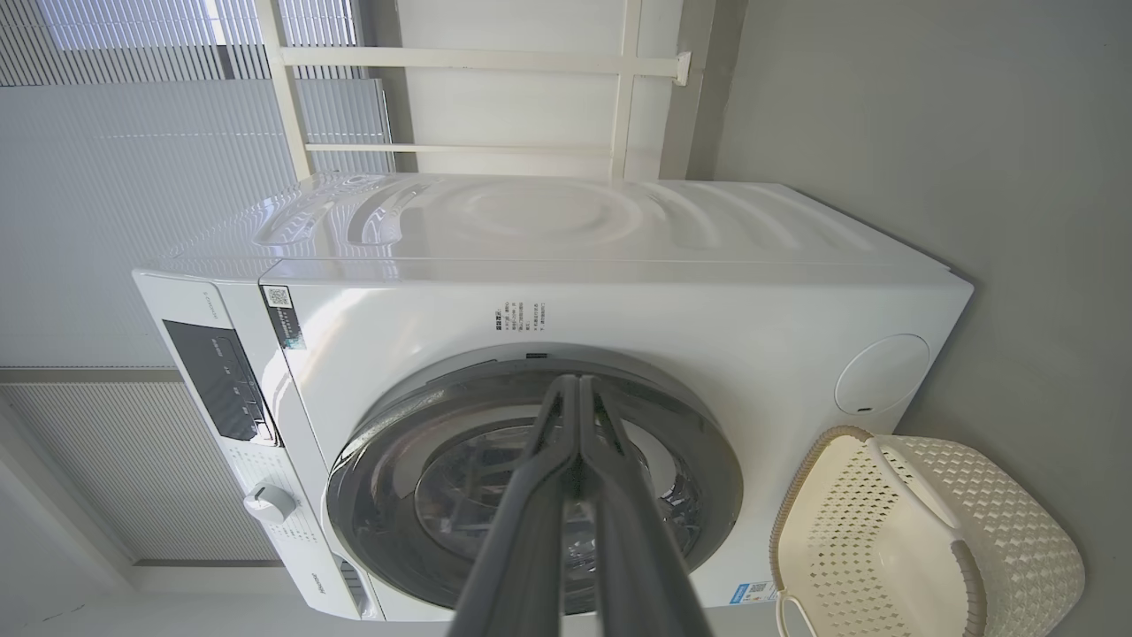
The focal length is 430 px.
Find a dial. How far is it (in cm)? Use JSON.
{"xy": [269, 502], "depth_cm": 49.4}
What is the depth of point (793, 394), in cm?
45.0
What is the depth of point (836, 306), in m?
0.399
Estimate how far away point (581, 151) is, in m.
1.084
